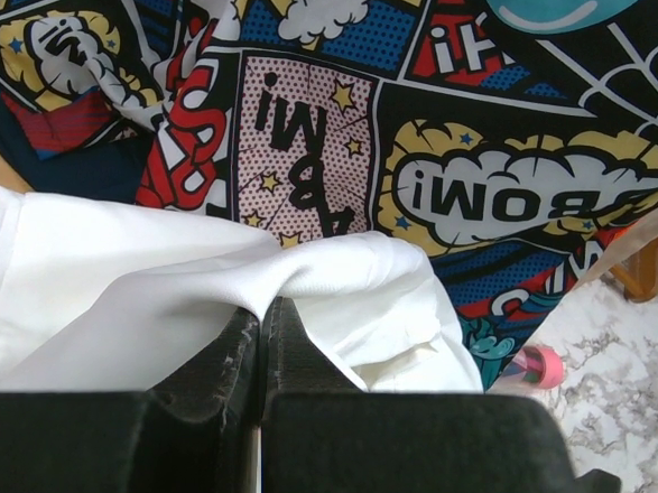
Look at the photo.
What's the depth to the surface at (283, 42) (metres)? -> Around 0.282 metres
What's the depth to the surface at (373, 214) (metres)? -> Around 0.313 metres
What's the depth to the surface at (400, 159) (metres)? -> Around 0.282 metres
